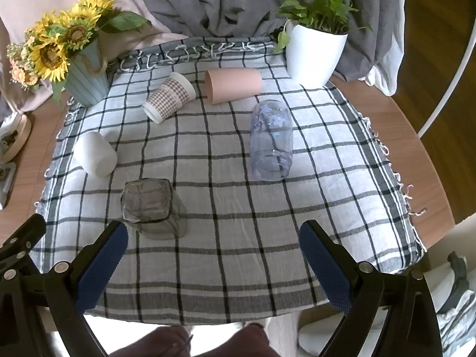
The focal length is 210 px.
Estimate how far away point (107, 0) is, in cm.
32.6
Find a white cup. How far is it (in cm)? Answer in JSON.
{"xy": [95, 152], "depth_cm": 32.0}
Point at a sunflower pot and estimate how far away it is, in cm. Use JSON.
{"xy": [87, 83], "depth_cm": 42.1}
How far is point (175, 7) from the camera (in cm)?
42.8
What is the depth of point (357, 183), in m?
0.30
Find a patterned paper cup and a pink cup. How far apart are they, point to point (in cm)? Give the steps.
Patterned paper cup: pixel (169, 96), depth ≈ 38.4 cm
Pink cup: pixel (232, 85), depth ≈ 38.9 cm
Difference in the image plane ≈ 12.0 cm
Depth difference = 38.9 - 38.4 = 0.5 cm
Distance = √(difference in the image plane² + depth difference²) = √(12.0² + 0.5²) = 12.0 cm
